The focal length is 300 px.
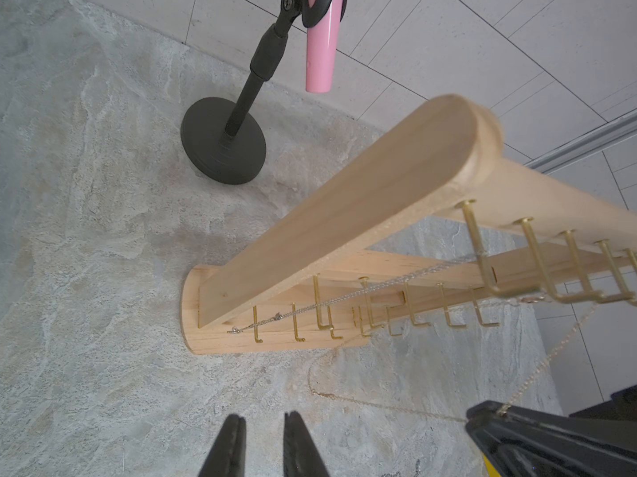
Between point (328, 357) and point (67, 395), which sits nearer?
point (67, 395)

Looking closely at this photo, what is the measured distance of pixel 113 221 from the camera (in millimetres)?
265

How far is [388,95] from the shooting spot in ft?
1.828

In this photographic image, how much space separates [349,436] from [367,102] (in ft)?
1.617

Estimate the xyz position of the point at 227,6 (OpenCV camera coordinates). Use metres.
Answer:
(-0.121, -0.282, 0.384)

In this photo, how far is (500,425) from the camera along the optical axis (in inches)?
6.06

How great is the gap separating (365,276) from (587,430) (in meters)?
0.117

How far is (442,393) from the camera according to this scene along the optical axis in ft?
1.512

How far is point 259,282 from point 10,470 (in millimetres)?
226

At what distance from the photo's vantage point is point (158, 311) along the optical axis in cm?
26.4

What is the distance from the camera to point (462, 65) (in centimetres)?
52.6

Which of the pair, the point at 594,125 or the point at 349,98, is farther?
the point at 594,125

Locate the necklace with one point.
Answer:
(382, 405)

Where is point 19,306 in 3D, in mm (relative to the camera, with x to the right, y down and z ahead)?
(-243, 51, 200)

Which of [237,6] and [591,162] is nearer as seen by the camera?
[237,6]

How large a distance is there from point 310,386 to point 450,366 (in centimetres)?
25.9

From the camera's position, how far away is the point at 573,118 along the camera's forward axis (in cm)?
66.3

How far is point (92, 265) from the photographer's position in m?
0.242
